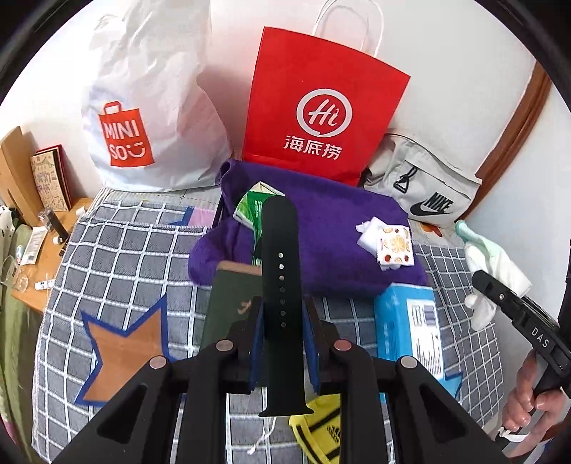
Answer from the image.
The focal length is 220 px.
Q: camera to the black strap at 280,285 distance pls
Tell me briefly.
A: That's 11.4 centimeters.
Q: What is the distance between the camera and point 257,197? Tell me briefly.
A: Maybe 30.6 centimeters.
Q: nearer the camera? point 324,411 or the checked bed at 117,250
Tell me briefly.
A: Point 324,411, I think.
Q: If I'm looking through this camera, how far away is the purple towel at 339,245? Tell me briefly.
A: Somewhere near 34.4 centimeters.
